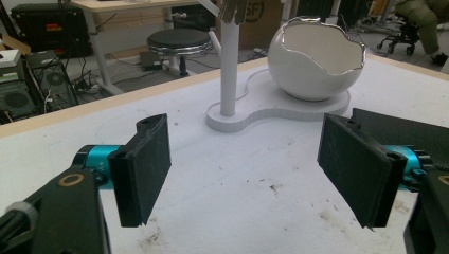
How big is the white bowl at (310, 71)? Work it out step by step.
True size: about 12.5 cm
Edges: (272, 39), (354, 81)
Apparent size = sqrt((354 - 272)^2 + (81 - 39)^2) = 92 px
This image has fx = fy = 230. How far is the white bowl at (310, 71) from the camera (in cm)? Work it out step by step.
Depth = focal length * true size / apparent size = 230 * 12.5 / 92 = 31.2 cm
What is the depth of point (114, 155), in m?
0.07
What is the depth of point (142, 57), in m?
2.06
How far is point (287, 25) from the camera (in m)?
0.33
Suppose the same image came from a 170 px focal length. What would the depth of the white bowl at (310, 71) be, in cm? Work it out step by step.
Depth = focal length * true size / apparent size = 170 * 12.5 / 92 = 23.1 cm
